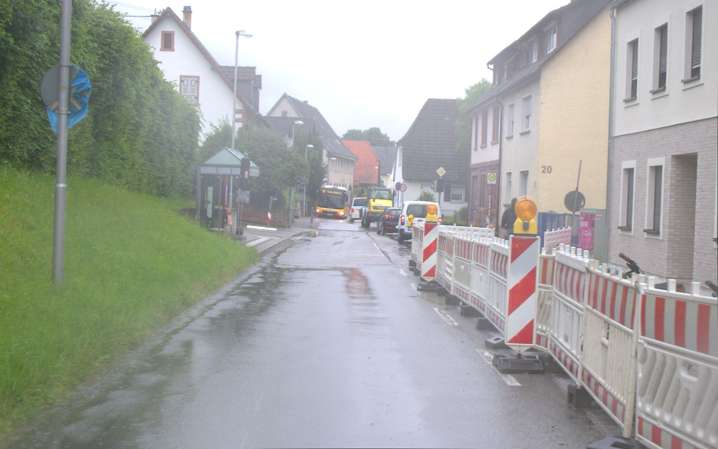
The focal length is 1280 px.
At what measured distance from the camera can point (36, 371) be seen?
9641 mm

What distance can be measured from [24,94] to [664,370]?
706 inches

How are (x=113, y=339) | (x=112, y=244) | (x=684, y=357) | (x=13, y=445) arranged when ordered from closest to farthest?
(x=684, y=357) → (x=13, y=445) → (x=113, y=339) → (x=112, y=244)

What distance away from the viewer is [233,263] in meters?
26.8

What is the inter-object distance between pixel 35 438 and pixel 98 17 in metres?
18.9

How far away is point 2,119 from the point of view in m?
22.3

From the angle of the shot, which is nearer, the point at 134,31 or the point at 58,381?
the point at 58,381

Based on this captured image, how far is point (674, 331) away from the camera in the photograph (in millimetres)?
7327

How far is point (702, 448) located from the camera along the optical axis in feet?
22.3

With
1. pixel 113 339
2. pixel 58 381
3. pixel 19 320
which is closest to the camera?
pixel 58 381

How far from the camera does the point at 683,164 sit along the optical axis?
24.9 meters

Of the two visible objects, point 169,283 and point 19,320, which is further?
point 169,283

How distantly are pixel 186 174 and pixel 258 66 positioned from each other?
27.3m

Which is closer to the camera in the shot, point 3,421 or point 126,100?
point 3,421

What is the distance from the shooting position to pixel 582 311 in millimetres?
12116

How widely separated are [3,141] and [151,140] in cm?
1568

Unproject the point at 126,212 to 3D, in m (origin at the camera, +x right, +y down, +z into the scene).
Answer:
(-4.70, -0.14, 26.21)

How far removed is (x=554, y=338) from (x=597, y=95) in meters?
35.7

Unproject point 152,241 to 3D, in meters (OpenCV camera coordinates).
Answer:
(-3.85, 0.41, 24.15)

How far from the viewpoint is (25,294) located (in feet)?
41.5

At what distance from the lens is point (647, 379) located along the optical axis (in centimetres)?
788

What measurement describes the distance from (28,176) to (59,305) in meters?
9.46

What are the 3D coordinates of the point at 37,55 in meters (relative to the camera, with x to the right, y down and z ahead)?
(-5.70, -2.92, 22.90)
